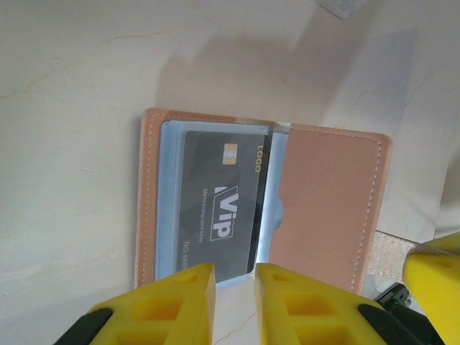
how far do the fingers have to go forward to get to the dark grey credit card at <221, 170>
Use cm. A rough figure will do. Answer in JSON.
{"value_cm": 6}
